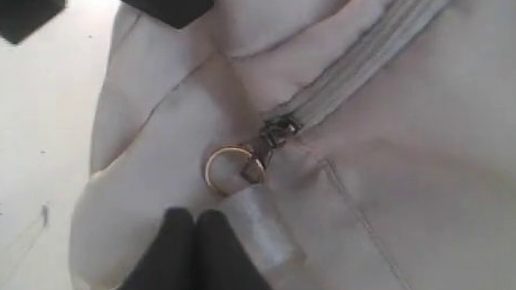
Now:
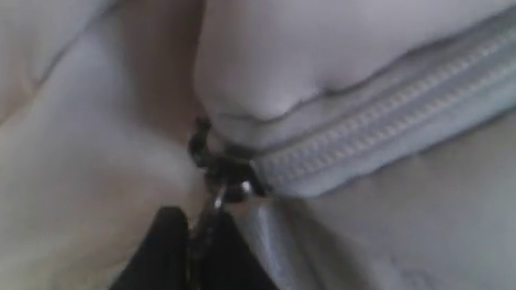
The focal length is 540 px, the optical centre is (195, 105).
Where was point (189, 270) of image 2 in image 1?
on the gripper
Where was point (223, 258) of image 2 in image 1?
on the gripper
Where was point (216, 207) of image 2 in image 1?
moved
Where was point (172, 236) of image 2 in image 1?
on the gripper
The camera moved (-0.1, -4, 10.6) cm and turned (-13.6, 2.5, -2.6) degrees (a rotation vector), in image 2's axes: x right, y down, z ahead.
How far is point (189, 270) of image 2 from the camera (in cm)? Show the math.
In image 1: it moves with the camera, so can't triangulate
Depth by eye ≈ 10.3 cm
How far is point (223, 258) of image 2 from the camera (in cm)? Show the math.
In image 1: it moves with the camera, so can't triangulate
Depth by eye ≈ 9.4 cm
